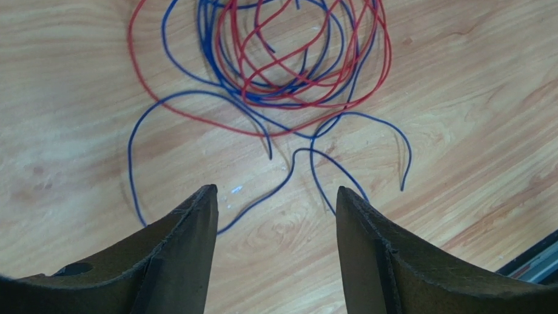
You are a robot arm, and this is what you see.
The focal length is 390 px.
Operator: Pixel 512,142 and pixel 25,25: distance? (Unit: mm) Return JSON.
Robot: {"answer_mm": 406}
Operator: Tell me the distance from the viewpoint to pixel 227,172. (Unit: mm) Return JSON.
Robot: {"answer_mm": 279}
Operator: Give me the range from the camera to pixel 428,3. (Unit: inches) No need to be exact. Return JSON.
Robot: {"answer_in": 12}
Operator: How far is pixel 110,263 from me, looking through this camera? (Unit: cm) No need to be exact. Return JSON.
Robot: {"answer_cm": 8}
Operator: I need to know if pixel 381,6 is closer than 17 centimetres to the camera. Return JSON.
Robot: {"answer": false}
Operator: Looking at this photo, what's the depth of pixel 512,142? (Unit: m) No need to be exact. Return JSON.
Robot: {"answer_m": 0.38}
